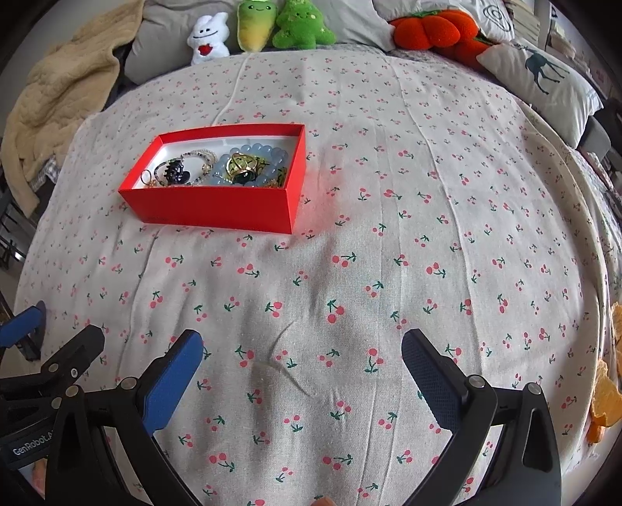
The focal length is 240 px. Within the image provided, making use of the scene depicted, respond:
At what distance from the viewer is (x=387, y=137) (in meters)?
0.256

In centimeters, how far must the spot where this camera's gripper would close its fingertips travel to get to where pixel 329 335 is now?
3.9

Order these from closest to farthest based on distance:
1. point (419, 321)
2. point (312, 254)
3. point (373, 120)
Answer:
point (419, 321) < point (312, 254) < point (373, 120)

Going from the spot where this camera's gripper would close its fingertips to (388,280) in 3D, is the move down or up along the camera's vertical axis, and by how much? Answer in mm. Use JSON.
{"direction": "up", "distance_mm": 23}

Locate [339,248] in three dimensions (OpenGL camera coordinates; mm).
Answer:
(28, 12, -193)

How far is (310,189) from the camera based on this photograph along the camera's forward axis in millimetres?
235

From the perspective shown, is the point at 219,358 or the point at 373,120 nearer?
the point at 219,358

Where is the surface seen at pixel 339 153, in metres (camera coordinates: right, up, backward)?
(0.041, 0.126, -0.254)

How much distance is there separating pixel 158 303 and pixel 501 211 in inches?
14.54

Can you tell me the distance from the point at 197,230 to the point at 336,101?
0.286 m

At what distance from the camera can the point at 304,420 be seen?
129mm

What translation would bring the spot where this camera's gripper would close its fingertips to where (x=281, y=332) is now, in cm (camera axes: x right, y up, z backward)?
(-1.7, -1.3, -3.6)

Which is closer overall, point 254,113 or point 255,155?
point 255,155

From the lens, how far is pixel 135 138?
1.045 ft

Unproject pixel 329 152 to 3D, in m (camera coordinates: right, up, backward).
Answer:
(0.029, 0.129, -0.256)

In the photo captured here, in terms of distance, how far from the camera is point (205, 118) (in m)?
0.312

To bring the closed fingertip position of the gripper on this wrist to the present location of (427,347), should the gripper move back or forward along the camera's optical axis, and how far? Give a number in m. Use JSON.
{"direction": "back", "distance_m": 0.046}

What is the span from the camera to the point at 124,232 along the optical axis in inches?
8.67

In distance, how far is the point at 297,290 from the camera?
0.183 m

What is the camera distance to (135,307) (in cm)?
18.1

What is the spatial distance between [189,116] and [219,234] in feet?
0.913

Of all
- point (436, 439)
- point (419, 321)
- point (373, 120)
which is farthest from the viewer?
point (373, 120)

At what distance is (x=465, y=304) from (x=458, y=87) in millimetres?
437

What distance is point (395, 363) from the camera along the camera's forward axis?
0.145 meters

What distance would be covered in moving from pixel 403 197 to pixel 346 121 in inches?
5.52

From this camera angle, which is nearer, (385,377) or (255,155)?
(385,377)

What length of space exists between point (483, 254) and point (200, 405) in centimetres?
27.1
